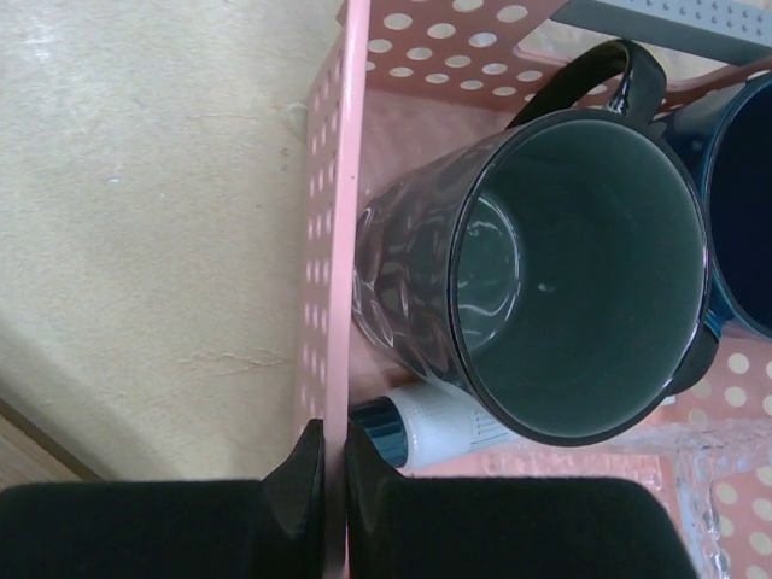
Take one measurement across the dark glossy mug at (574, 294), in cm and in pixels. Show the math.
Real size ≈ 8.6 cm
Opposite edges: (474, 145), (652, 409)
Size in the image = sqrt((652 - 474)^2 + (409 - 145)^2) = 318 px
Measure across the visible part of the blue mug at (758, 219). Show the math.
Real size ≈ 8.1 cm
Opposite edges: (747, 81), (768, 339)
Size in the image = sqrt((768 - 747)^2 + (339 - 81)^2) = 259 px
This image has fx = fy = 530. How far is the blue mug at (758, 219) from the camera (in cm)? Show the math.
Depth = focal length * real size / size in the image = 530 * 8.1 / 259 = 16.6 cm
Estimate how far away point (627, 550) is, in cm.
3.1
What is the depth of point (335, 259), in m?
0.121
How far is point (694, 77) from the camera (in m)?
0.186
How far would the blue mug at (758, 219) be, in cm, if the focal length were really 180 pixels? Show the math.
Depth = focal length * real size / size in the image = 180 * 8.1 / 259 = 5.6 cm
